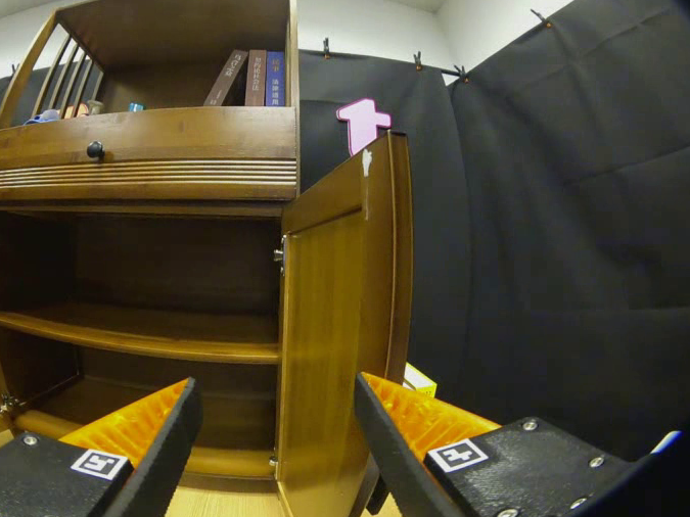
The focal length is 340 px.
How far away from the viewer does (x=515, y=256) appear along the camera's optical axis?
38.30 inches

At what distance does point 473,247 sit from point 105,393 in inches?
50.35

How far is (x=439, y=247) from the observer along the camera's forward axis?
109.9cm

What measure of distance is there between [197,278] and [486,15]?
2272 mm

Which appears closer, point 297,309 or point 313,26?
point 297,309

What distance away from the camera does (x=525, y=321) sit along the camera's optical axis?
0.907m

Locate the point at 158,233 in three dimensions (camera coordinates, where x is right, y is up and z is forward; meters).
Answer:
(-0.473, 0.066, 0.739)

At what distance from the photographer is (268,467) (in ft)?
1.579

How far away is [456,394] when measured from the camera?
1112 mm

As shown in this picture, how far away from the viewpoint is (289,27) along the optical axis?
483 millimetres

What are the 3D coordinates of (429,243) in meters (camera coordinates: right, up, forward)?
(0.292, 0.051, 1.092)

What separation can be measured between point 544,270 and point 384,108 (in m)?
0.831

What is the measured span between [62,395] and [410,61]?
1.836 m

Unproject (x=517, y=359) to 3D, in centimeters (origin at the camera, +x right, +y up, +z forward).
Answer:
(57.2, -37.0, 91.0)

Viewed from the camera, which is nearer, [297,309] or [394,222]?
[394,222]

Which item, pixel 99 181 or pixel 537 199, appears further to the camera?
pixel 537 199

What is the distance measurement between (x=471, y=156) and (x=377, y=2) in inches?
70.19

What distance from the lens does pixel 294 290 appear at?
0.381 metres

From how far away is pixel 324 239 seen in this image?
266 mm

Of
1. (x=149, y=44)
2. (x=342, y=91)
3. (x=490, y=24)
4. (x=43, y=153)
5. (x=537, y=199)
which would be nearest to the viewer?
(x=43, y=153)

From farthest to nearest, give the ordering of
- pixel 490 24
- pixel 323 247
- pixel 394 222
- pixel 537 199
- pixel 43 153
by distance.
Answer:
pixel 490 24 → pixel 537 199 → pixel 43 153 → pixel 323 247 → pixel 394 222

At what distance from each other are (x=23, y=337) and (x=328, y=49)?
1.494m

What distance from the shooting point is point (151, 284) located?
735mm
